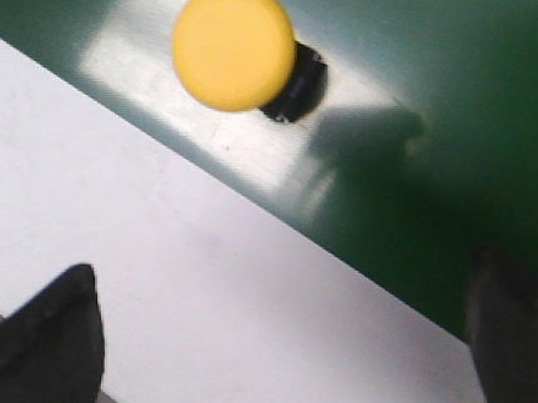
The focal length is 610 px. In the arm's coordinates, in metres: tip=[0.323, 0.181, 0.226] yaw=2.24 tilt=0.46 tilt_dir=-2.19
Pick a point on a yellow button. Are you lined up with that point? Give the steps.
Yellow button: at (232, 35)
Where the gripper would land: (329, 242)
Error right in the picture: about -0.012 m
Error up in the picture: about 0.057 m
Picture right, in the arm's axes = (cos(yaw), sin(yaw)) = (cos(2.24), sin(2.24)) = (-0.620, 0.784)
Picture up, in the arm's axes = (-sin(yaw), cos(yaw)) = (-0.784, -0.620)
Move = error right * picture right + error up * picture up = -0.012 * (-0.620, 0.784) + 0.057 * (-0.784, -0.620) = (-0.037, -0.045) m
Target = tip + move = (0.323, 0.181) + (-0.037, -0.045) = (0.286, 0.136) m
Length of the move = sqrt((-0.037)^2 + (-0.045)^2) = 0.058 m
Lined up (within 0.02 m)? 0.058 >= 0.02, so no
